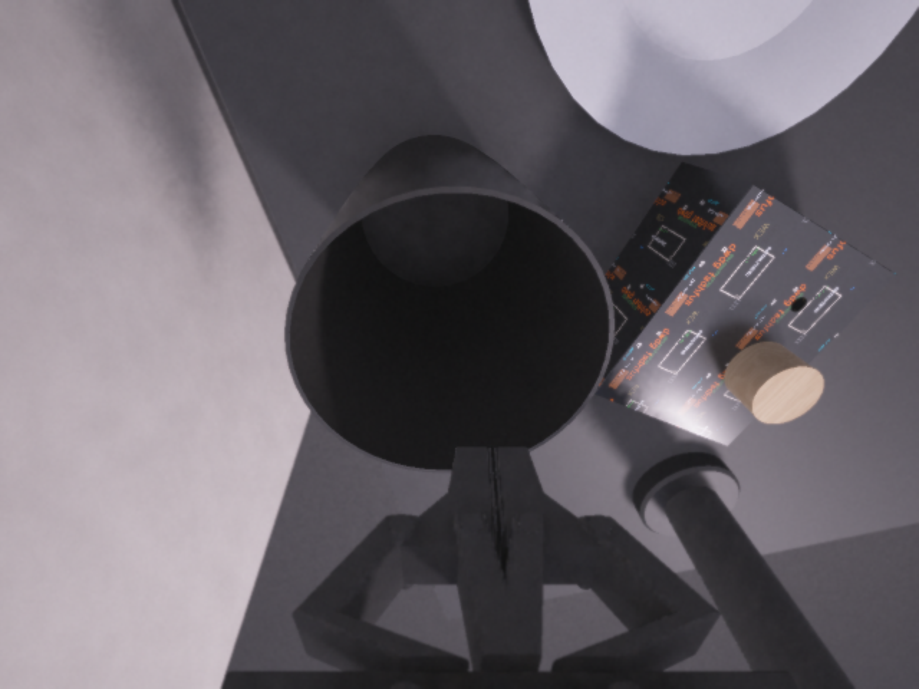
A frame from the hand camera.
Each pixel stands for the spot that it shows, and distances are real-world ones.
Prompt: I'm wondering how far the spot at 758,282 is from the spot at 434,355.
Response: 176 millimeters

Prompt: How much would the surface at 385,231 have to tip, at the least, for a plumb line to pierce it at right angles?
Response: 0 deg

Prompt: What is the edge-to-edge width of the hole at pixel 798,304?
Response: 9 millimeters

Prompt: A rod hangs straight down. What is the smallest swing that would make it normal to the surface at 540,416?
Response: 90 deg

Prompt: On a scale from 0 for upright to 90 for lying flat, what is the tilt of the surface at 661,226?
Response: 0 deg

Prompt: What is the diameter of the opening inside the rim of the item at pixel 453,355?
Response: 95 millimeters

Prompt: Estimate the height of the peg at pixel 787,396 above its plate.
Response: 27 millimeters

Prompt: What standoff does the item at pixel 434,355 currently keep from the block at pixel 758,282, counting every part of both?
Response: 73 millimeters

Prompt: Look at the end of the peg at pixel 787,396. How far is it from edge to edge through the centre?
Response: 38 millimeters

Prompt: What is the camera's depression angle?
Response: 59 deg

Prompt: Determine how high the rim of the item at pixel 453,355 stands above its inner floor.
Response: 156 millimeters

